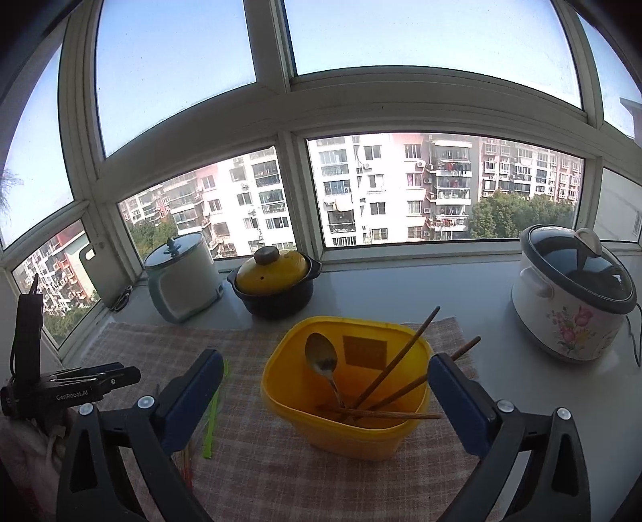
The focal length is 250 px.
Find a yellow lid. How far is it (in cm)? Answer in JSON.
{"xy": [273, 270], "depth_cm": 44.8}
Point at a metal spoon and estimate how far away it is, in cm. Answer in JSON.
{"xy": [319, 350], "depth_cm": 26.7}
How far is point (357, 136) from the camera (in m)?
0.473
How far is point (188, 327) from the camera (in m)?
0.492
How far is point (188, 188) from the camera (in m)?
0.579
